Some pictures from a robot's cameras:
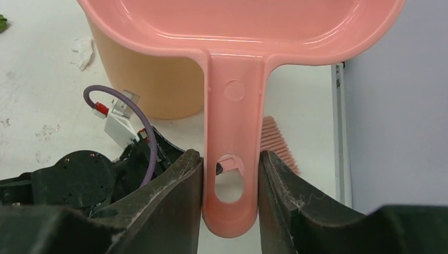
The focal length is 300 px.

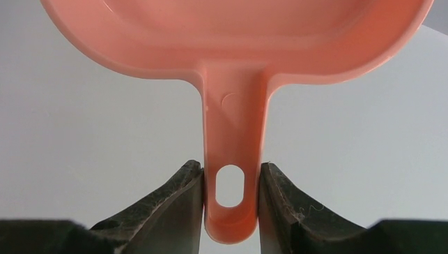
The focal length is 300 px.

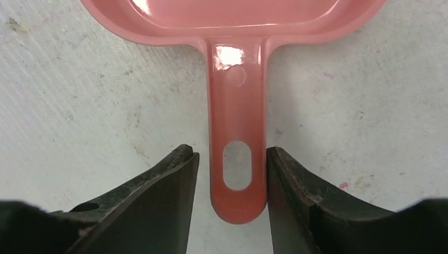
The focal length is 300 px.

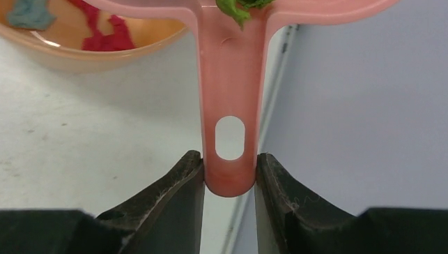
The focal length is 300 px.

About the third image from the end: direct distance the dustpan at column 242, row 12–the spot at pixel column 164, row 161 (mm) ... 321
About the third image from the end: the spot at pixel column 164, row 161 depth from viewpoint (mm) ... 421
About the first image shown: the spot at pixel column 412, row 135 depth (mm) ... 451
